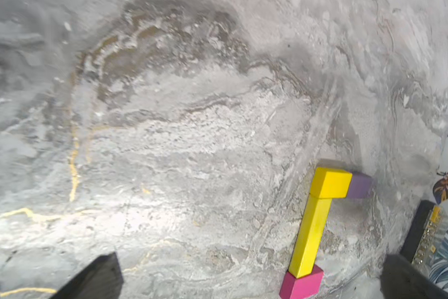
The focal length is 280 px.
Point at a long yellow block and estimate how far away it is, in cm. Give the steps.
Pixel: (316, 215)
Opposite edges: (297, 278), (320, 198)
Span in pixels = sqrt((320 - 297)^2 + (278 - 198)^2) = 83 px
Physical span: about 8.9 cm
Depth = focal length * physical span / span in pixels = 280 * 8.9 / 83 = 30.0 cm
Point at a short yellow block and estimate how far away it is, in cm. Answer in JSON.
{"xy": [332, 180], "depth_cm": 31.7}
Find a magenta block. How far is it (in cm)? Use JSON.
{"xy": [302, 287], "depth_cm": 32.3}
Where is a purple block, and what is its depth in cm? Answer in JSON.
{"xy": [360, 187], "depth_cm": 36.5}
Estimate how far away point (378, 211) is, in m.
0.47
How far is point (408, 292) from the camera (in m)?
0.08
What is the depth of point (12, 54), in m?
0.13
